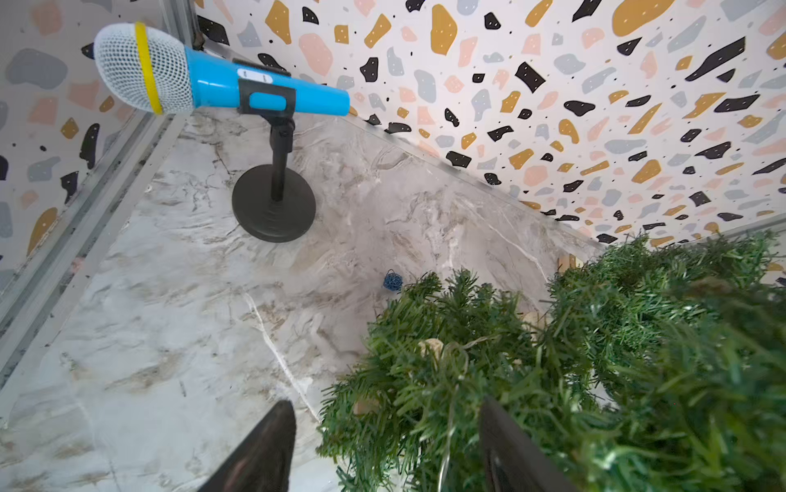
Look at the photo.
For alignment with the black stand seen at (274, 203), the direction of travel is left.
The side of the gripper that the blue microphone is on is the left.
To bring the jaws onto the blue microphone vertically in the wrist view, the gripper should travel 10 cm up.
